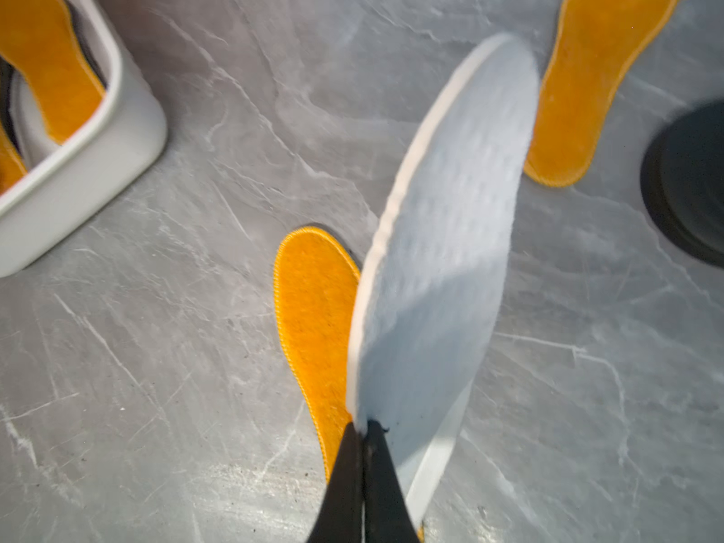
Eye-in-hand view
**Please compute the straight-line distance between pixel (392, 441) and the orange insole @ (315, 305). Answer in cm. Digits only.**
15.5

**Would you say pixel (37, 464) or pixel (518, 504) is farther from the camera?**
pixel (37, 464)

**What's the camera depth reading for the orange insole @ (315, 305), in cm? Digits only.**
24.2

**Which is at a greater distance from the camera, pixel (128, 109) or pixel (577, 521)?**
pixel (128, 109)

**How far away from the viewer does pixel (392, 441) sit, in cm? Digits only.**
9.7

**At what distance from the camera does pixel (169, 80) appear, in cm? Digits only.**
30.8

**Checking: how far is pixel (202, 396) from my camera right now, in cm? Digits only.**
25.0

